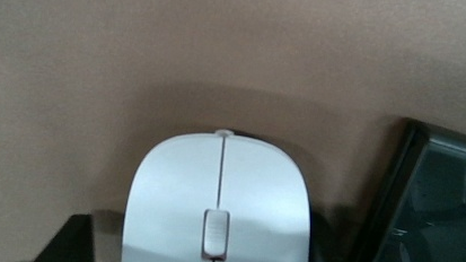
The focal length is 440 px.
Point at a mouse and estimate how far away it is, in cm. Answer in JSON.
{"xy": [216, 233], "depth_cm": 12.0}
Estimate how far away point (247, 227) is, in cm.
12.0
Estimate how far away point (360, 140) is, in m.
0.135
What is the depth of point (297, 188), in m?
0.123
